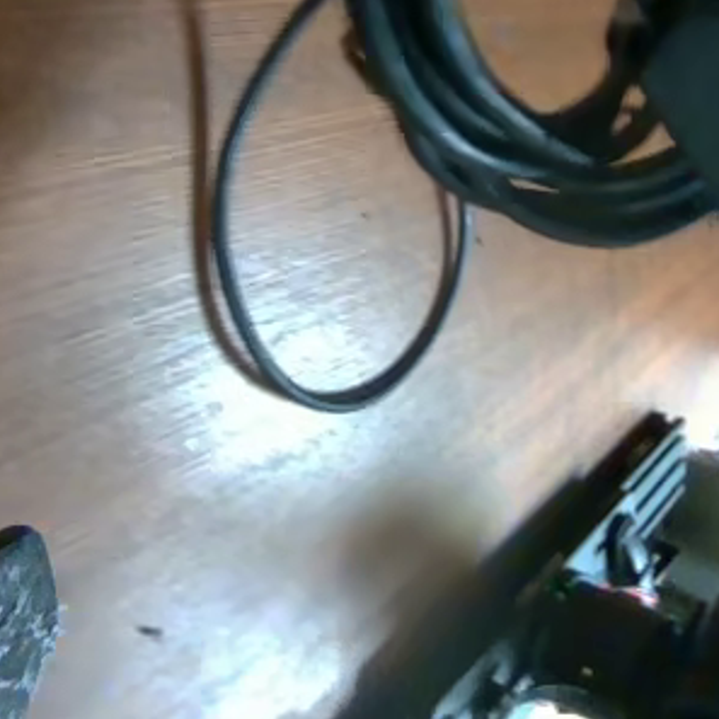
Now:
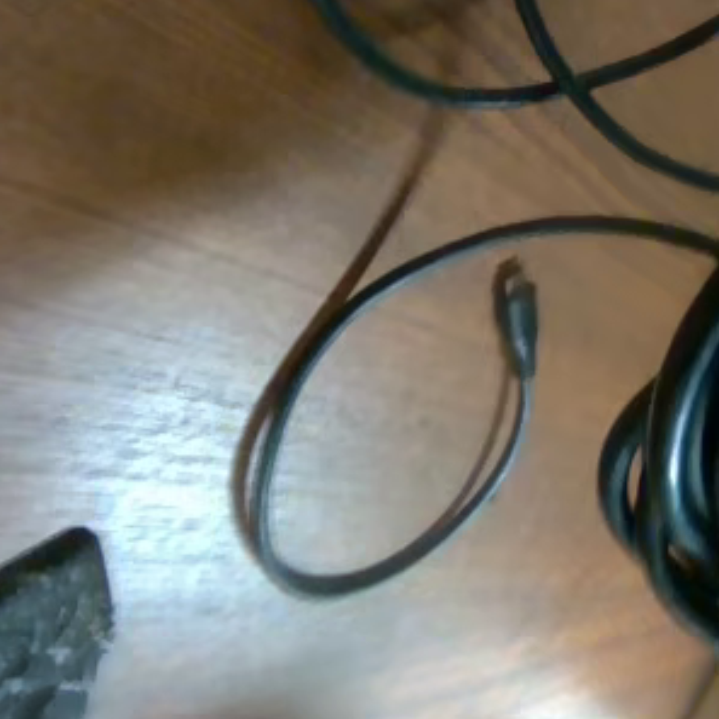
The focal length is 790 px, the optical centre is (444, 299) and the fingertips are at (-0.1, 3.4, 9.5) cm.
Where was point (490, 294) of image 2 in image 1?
[349, 68]
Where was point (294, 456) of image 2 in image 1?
[266, 306]
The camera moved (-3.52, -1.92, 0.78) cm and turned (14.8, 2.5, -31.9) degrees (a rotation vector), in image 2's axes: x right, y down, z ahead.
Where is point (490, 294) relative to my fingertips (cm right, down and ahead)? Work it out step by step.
Same point in image 1: (349, 68)
Lens distortion: small
Corrected for the turn = (349, 68) rotated by (-14.8, -2.5, 31.9) degrees = (397, 245)
Shift in x = 397 - 490 = -93 px
Pixels from centre = 397 - 444 = -47 px
Depth = (focal length * move right - pixels from centre * move ahead) / shift = (790 * (-3.52) - (-47) * 0.78) / (-93) = (-2780.8 - (-36.66)) / (-93) = -2744.14 / (-93) = 29.5 cm
Right of the camera = (x - centre x) * depth / focal length = (490 - 444) * 29.5 / 790 = 1.7 cm
Down from the camera = (y - centre y) * depth / focal length = (294 - 299) * 29.5 / 790 = -0.2 cm
From the fingertips = (right, down, depth) - fingertips = (1.7, -0.2, 29.5) - (-0.1, 3.4, 9.5) = (1.8, -3.6, 20.0) cm
Would the fingertips close on that exact spot? no
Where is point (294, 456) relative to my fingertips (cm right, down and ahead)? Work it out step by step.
Same point in image 1: (266, 306)
Lens distortion: small
Corrected for the turn = (266, 306) rotated by (-14.8, -2.5, 31.9) degrees = (195, 396)
Shift in x = 195 - 294 = -99 px
Pixels from centre = 195 - 444 = -249 px
Depth = (focal length * move right - pixels from centre * move ahead) / shift = (790 * (-3.52) - (-249) * 0.78) / (-99) = (-2780.8 - (-194.22)) / (-99) = -2586.58 / (-99) = 26.1 cm
Right of the camera = (x - centre x) * depth / focal length = (294 - 444) * 26.1 / 790 = -5.0 cm
Down from the camera = (y - centre y) * depth / focal length = (456 - 299) * 26.1 / 790 = 5.2 cm
From the fingertips = (right, down, depth) - fingertips = (-5.0, 5.2, 26.1) - (-0.1, 3.4, 9.5) = (-4.9, 1.8, 16.6) cm
Would the fingertips close on that exact spot? no
